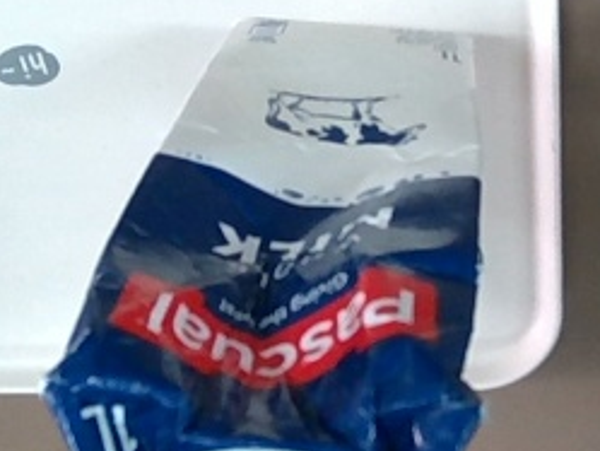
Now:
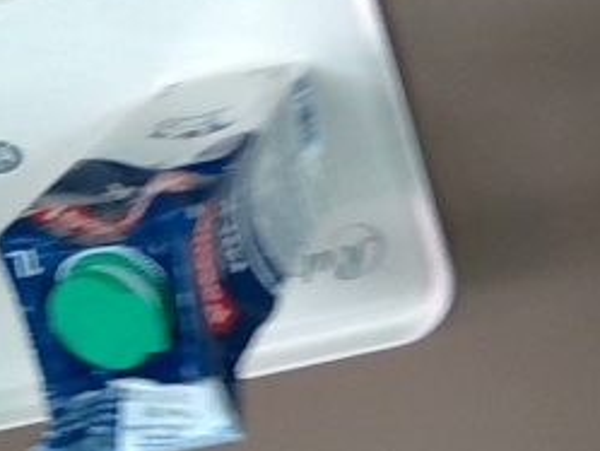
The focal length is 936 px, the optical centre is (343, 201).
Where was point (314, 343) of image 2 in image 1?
hidden
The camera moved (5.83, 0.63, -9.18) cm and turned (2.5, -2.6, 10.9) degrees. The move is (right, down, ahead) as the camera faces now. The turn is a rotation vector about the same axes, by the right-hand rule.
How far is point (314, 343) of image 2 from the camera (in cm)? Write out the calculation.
In image 1: hidden, so can't triangulate
Depth by eye ≈ 47.7 cm
